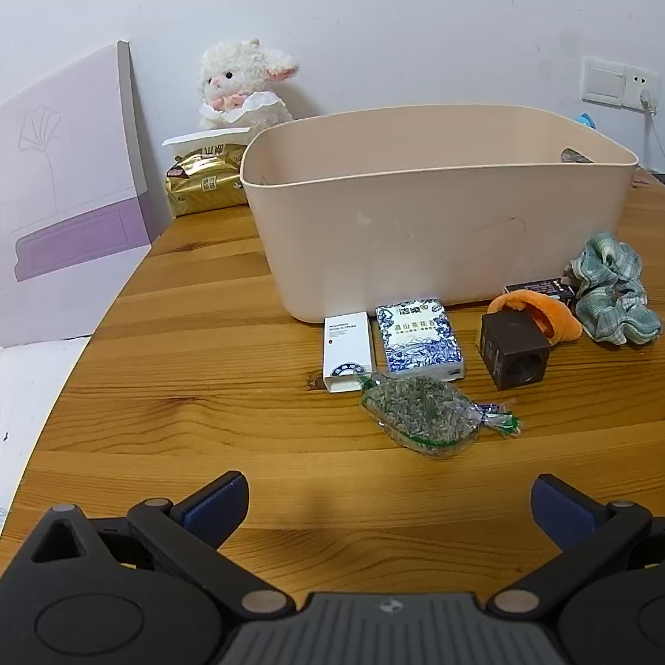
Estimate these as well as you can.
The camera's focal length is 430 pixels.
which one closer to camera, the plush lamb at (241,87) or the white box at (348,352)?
the white box

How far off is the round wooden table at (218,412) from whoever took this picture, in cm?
26.9cm

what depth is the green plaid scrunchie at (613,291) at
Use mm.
287mm

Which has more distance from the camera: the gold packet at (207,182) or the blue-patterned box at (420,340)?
the gold packet

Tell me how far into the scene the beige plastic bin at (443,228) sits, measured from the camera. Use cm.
26.2cm

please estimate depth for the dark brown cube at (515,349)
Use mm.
249mm

